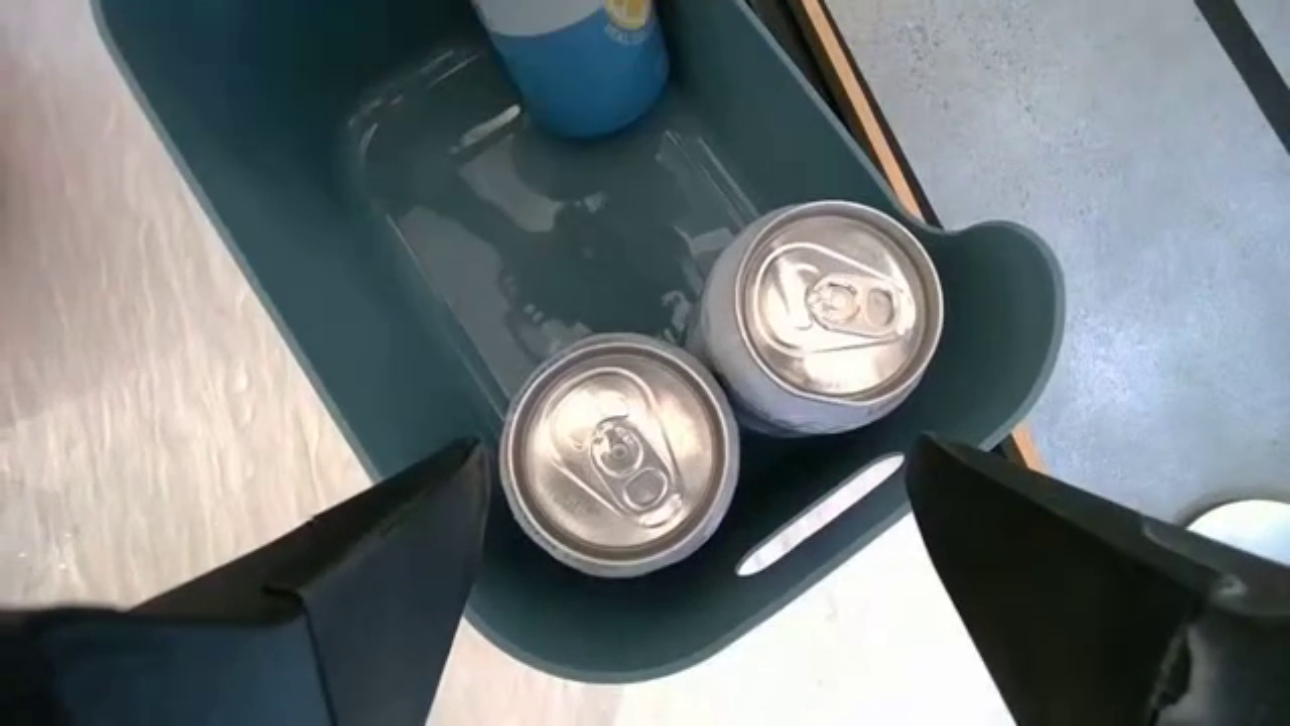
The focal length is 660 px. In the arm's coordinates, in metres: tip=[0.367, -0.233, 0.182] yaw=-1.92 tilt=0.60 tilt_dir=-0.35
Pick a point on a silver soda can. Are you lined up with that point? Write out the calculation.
Silver soda can: pixel (619, 434)
Where the gripper would land if it went straight down: (685, 494)
Error right in the image ~ -0.017 m
Error up in the image ~ 0.015 m
Image right, in the arm's axes = (cos(yaw), sin(yaw)) = (cos(-1.92), sin(-1.92)) = (-0.342, -0.940)
Image up, in the arm's axes = (-sin(yaw), cos(yaw)) = (0.940, -0.342)
Move = error right * image right + error up * image up = -0.017 * (-0.342, -0.940) + 0.015 * (0.940, -0.342) = (0.020, 0.011) m
Goal = tip + move = (0.367, -0.233) + (0.020, 0.011) = (0.387, -0.222) m
Length of the move = sqrt(0.020**2 + 0.011**2) = 0.023 m
Lined up (within 0.02 m)? 0.023 >= 0.02, so no
